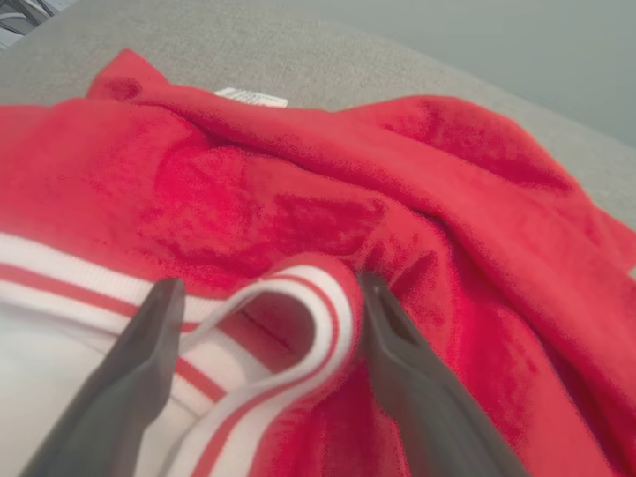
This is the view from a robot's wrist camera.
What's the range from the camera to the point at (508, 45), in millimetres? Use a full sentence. Looking through the camera, the point at (508, 45) is about 485 millimetres away.
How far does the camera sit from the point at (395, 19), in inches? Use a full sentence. The point at (395, 19) lies at roughly 19.0 inches from the camera.
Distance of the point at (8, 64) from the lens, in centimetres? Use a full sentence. Seen from the camera, the point at (8, 64) lies at a depth of 18.8 centimetres.
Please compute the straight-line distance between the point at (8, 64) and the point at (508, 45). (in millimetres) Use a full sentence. The actual distance between the point at (8, 64) and the point at (508, 45) is close to 478 millimetres.
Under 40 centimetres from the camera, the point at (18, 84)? Yes.
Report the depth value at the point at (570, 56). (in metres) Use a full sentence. From the viewpoint of this photo, the point at (570, 56) is 0.484 metres away.
